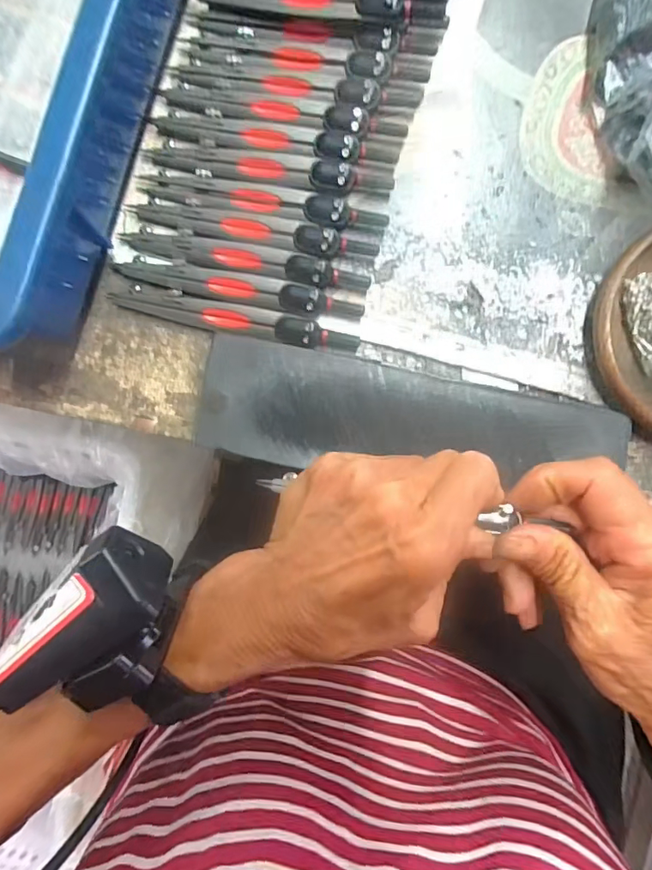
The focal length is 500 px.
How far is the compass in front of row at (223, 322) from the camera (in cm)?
25.8
